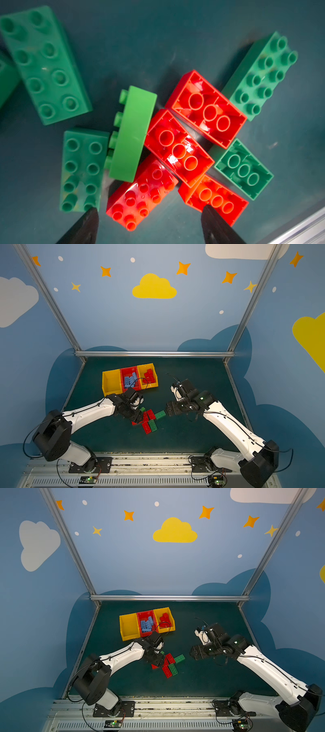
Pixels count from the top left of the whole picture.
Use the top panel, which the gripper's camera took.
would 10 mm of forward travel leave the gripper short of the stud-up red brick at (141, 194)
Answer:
Yes
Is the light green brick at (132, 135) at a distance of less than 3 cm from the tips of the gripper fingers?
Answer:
No
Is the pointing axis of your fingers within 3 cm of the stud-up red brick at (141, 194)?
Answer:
Yes
